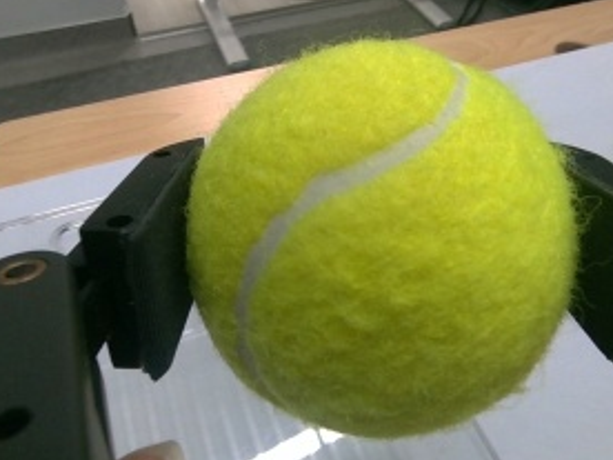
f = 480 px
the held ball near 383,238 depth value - 6 cm
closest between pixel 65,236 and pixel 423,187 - pixel 423,187
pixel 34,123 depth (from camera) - 40 cm
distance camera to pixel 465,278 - 6 cm
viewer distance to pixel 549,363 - 25 cm
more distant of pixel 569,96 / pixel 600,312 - pixel 569,96
